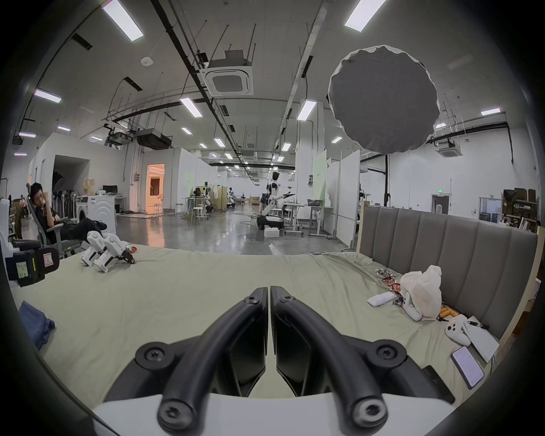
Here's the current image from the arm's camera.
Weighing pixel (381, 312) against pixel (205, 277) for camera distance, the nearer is pixel (381, 312).
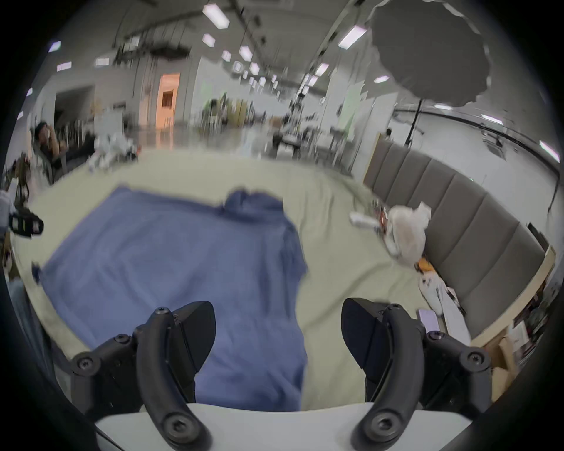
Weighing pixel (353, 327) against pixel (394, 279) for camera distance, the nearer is pixel (353, 327).
